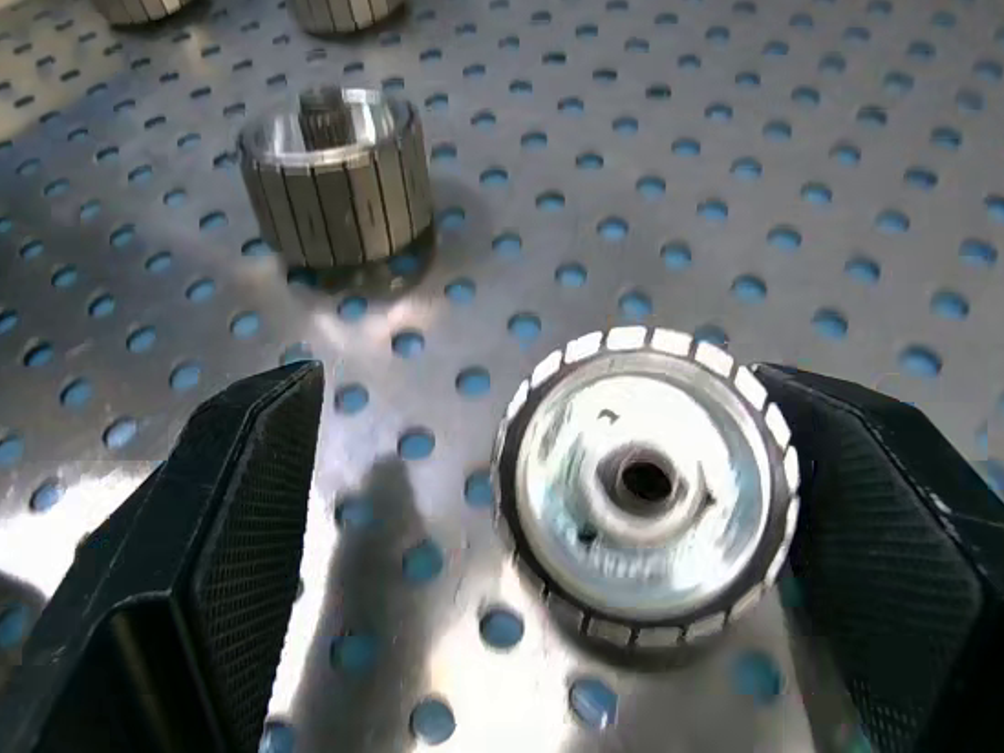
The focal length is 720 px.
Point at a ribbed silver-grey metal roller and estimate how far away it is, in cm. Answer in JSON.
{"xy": [333, 167], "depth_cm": 13.1}
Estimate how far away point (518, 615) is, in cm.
10.2
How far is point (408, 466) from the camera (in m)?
0.119
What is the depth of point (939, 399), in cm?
11.5
